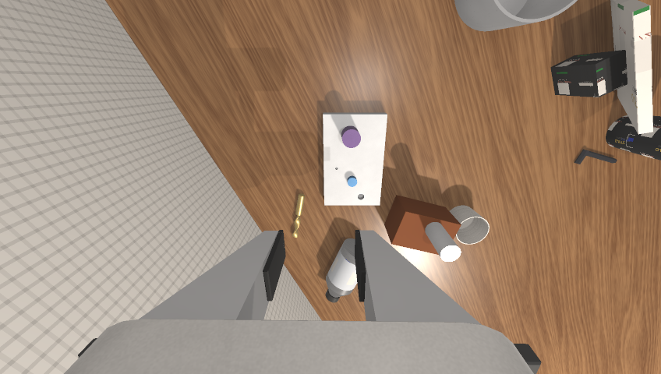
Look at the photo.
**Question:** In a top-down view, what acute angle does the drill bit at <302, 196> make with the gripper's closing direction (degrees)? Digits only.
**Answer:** 78

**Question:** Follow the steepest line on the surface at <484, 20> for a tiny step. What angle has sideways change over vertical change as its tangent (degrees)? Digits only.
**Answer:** 4

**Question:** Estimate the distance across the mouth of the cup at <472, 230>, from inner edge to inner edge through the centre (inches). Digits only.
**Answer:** 2.2

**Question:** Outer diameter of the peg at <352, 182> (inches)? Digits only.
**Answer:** 0.7

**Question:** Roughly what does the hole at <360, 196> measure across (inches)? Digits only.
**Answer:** 0.5

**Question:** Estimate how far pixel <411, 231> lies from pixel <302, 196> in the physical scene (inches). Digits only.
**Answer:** 7.8

